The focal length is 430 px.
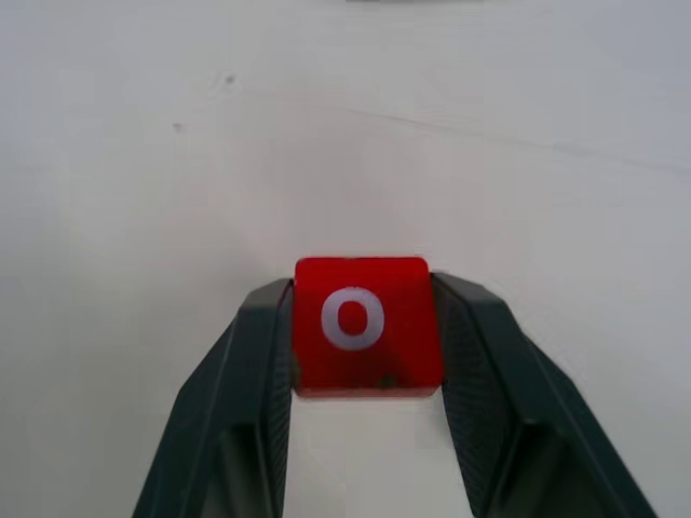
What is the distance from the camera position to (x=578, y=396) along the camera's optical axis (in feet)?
0.206

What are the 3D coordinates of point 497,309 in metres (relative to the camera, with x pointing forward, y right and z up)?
(0.075, 0.027, -0.009)

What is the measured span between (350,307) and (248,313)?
26 millimetres

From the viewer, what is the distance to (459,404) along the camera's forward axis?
7.8 centimetres

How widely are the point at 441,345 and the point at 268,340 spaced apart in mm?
39

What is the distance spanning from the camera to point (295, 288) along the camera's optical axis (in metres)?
0.099

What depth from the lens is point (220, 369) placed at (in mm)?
66

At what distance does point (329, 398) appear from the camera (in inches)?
3.66

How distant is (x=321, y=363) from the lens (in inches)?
3.56

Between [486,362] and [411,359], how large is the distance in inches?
1.03

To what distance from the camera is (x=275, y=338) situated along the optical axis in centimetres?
7.0

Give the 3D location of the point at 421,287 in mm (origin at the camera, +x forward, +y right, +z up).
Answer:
(97, 18, -7)

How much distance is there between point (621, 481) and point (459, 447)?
0.088ft

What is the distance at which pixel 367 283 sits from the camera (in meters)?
0.097

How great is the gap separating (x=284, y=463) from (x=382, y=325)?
1.33 inches

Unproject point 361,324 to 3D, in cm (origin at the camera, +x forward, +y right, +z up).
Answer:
(9.3, 0.5, -1.5)

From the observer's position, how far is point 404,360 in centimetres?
8.9
